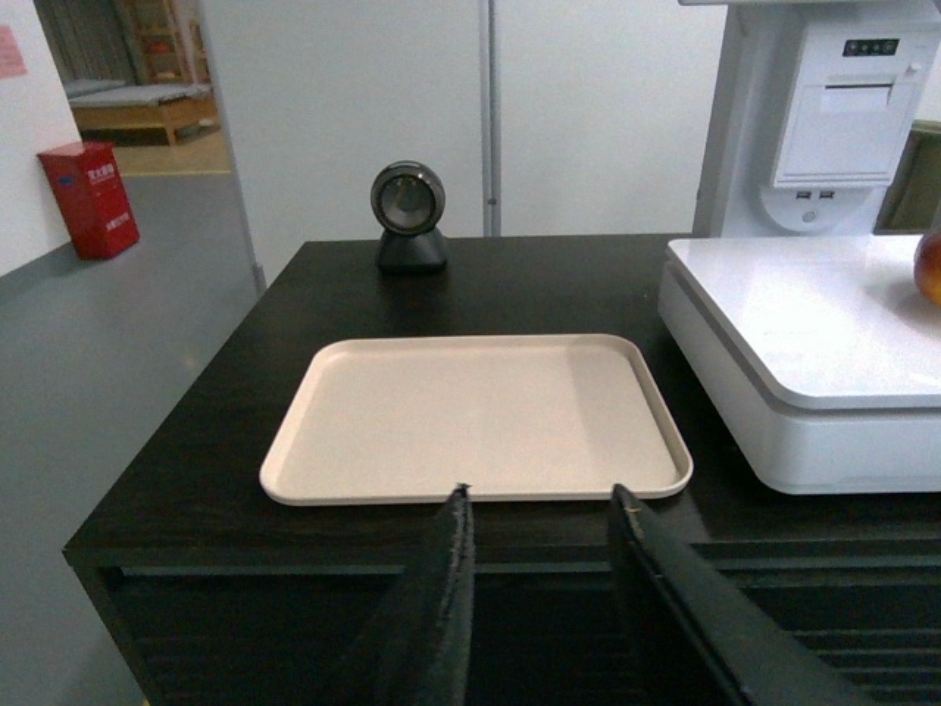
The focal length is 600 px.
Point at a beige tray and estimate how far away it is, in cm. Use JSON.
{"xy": [524, 418], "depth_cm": 48.3}
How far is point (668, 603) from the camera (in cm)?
7.6
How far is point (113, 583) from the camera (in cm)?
39.3
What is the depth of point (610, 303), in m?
0.666
